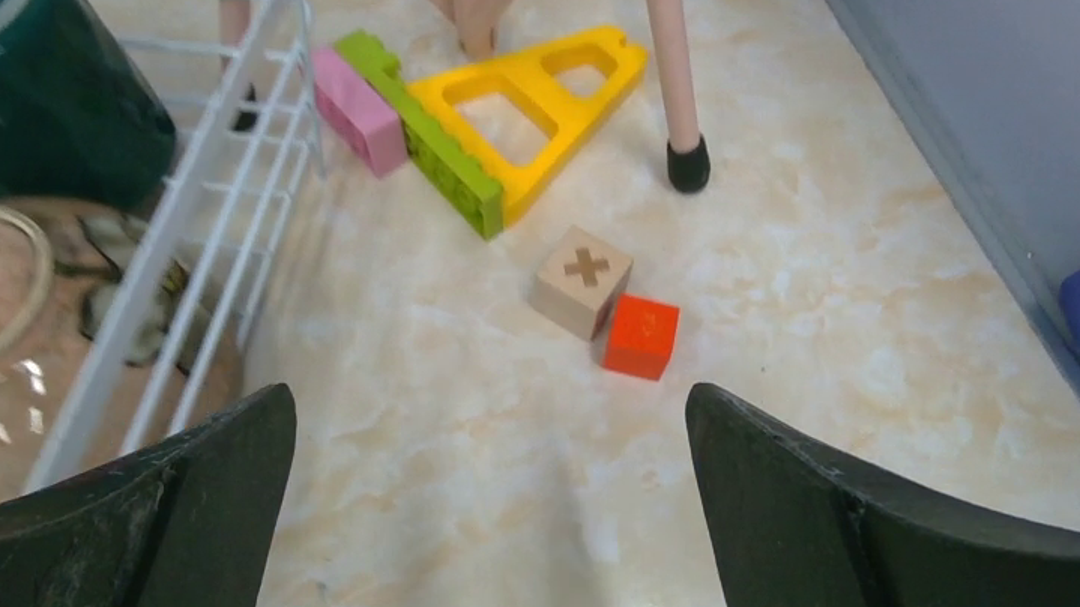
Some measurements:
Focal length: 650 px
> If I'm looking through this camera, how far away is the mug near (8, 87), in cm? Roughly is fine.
22cm
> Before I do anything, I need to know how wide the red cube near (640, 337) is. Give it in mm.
26mm
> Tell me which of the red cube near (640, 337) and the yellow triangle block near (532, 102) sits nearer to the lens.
the red cube
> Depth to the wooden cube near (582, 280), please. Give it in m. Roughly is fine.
0.26m
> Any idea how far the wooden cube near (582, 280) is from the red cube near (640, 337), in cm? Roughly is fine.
3cm
